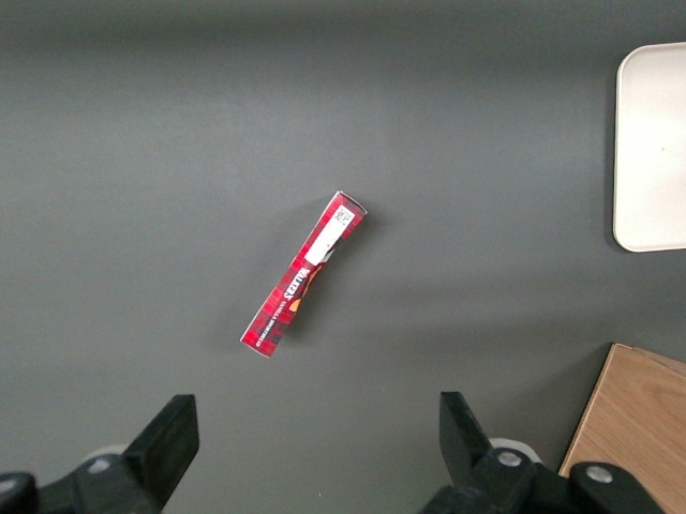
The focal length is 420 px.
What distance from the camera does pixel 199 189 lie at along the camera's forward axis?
0.545 metres

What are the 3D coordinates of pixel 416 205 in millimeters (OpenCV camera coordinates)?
(93, -76, 551)

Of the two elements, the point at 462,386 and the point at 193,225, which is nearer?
the point at 193,225

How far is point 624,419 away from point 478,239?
294 millimetres

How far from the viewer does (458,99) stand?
53.0cm

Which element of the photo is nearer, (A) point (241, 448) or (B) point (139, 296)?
(B) point (139, 296)

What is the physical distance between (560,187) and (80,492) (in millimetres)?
593

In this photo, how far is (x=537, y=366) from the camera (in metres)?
0.588

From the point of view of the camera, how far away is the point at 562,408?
1.968ft

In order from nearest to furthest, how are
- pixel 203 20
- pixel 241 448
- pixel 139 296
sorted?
pixel 203 20 < pixel 139 296 < pixel 241 448

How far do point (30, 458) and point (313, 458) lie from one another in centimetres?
41.4

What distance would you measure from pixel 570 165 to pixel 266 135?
0.402 m

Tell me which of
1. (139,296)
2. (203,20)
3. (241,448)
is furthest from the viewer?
(241,448)

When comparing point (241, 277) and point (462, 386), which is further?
point (462, 386)

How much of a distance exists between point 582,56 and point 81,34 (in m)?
0.630

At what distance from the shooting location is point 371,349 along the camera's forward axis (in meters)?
0.582

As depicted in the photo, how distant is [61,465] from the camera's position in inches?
24.49

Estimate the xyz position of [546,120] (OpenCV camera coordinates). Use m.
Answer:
(0.260, -0.185, 0.537)

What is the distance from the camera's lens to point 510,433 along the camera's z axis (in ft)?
2.057

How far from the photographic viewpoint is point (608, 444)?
1.778 ft

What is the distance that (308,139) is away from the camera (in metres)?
0.537

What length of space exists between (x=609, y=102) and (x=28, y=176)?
2.504 feet

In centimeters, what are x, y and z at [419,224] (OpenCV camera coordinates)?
(9.8, -5.1, 55.5)
